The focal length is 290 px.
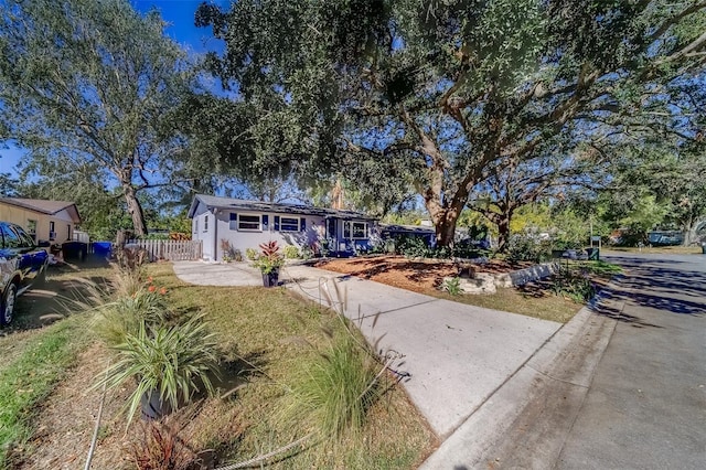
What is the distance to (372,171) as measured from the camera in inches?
478

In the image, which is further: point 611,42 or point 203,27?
point 203,27

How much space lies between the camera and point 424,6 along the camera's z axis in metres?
5.83

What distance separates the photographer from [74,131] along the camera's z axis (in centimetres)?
1655

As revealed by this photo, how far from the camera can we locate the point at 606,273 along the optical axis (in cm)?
1343

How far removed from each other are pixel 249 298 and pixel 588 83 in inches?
345

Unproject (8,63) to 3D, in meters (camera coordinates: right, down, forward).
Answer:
(-17.06, -8.49, 14.43)

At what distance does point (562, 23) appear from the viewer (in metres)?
5.94

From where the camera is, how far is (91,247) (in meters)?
18.8

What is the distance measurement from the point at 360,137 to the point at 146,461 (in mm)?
12971

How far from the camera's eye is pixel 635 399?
10.7 ft

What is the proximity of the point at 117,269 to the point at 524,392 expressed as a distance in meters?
6.74

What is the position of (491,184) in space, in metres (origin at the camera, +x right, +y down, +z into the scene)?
(8.82, -3.20, 18.58)

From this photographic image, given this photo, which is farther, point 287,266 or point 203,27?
point 287,266

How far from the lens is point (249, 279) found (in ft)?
30.8

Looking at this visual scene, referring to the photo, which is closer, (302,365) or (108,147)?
(302,365)

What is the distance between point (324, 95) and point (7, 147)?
68.3 feet

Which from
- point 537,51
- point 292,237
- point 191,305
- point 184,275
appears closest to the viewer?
point 537,51

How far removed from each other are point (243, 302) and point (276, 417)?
4.04m

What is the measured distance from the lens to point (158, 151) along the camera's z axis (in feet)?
61.7

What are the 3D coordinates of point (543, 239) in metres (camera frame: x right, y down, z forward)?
(10.05, 0.26, 15.39)

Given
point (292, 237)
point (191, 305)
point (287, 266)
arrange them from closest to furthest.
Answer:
point (191, 305)
point (287, 266)
point (292, 237)

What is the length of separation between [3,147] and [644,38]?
1071 inches
